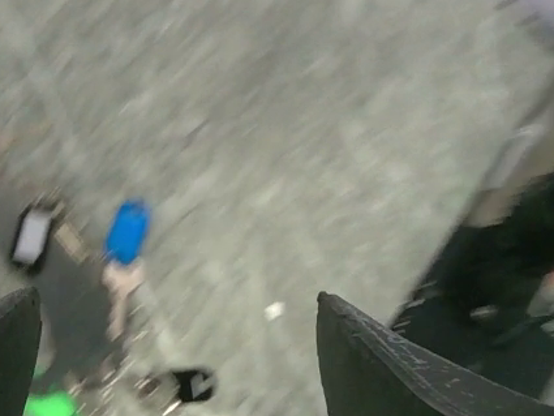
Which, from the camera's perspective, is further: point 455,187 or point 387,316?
point 455,187

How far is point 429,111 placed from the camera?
52.1 cm

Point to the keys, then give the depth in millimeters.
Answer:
(127, 234), 365 millimeters

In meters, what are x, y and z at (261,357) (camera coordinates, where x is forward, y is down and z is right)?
(0.376, 0.101, -0.011)

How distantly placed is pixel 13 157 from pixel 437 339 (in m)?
0.329

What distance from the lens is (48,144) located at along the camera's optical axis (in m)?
0.374

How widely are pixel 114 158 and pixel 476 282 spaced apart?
291mm

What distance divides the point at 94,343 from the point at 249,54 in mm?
265

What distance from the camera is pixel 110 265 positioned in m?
0.359

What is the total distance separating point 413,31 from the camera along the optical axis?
0.553m

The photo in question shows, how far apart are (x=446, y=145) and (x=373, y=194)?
9.6cm

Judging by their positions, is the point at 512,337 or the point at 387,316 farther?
the point at 512,337

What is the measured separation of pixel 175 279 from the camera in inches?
14.69

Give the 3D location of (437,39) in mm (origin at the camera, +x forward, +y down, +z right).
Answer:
(561, -157, 148)

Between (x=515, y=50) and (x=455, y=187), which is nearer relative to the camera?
(x=455, y=187)

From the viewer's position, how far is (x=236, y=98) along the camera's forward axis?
1.469 ft

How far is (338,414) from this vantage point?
12.6 centimetres

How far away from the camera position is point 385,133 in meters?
0.492
